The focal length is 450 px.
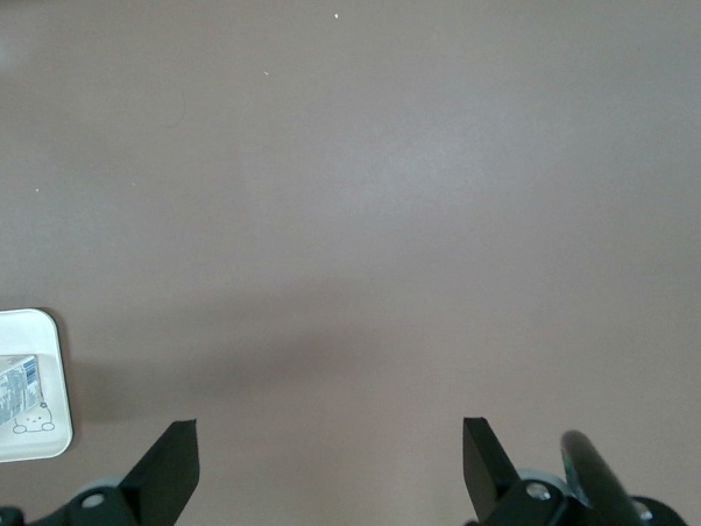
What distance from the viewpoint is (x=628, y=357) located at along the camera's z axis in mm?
642

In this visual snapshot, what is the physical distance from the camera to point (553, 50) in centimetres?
60.1

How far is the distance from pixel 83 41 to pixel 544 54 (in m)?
0.63

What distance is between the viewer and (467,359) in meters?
0.65

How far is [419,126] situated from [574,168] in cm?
22.4

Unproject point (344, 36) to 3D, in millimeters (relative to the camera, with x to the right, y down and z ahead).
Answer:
(-9, -306, 605)

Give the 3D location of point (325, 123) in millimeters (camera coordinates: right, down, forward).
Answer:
(-34, -190, 617)

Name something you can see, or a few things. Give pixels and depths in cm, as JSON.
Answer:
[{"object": "milk", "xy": [8, 400], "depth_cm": 59.6}]

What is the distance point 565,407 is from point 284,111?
1.920 ft

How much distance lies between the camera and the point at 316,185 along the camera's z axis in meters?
0.63

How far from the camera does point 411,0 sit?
1.964 ft

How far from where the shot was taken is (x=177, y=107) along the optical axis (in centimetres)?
61.8

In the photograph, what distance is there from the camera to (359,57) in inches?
23.91

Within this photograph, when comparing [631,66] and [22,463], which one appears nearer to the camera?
[631,66]

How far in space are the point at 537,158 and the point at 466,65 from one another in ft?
0.53

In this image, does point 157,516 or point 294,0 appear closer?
point 157,516

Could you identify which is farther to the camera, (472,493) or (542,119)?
(542,119)

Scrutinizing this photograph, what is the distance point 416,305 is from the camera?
0.64 meters
